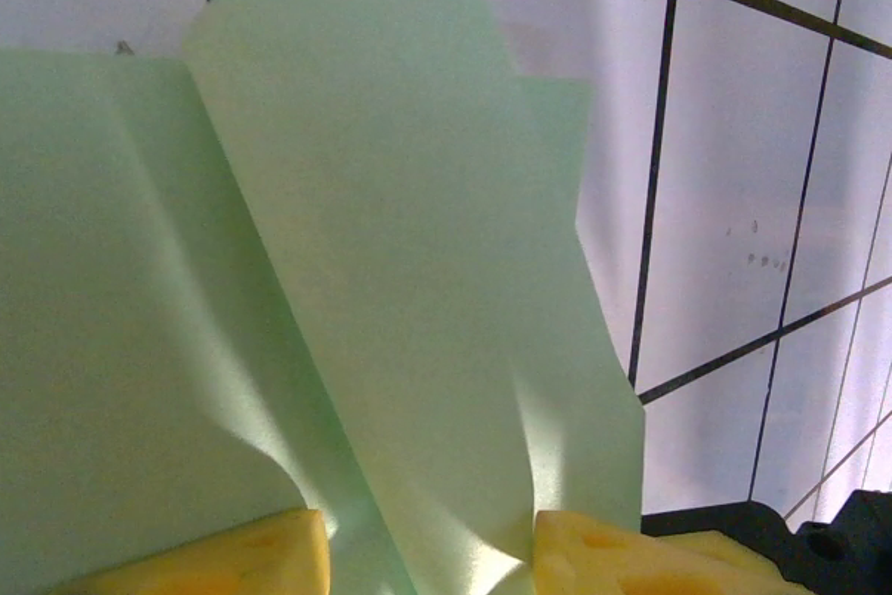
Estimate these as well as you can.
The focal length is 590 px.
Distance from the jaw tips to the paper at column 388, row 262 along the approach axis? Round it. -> 1 cm.
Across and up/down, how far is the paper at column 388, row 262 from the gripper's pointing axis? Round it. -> Left by 1 cm; up by 4 cm.
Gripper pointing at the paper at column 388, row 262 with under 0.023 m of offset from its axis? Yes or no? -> No.
